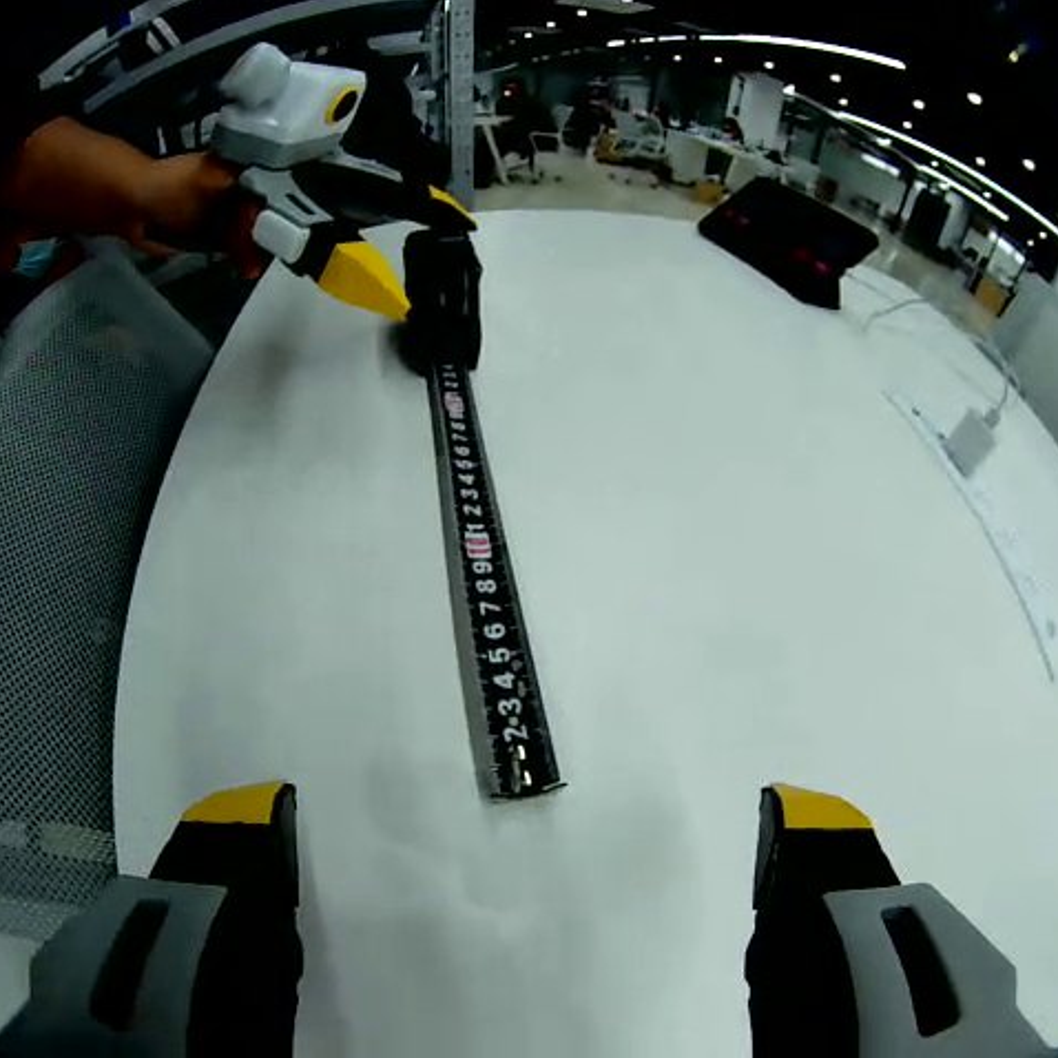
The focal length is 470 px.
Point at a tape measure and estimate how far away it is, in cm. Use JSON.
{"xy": [510, 735], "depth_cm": 15.0}
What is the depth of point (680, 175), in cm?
289.8
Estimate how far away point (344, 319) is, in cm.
30.4
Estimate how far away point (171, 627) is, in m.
0.175
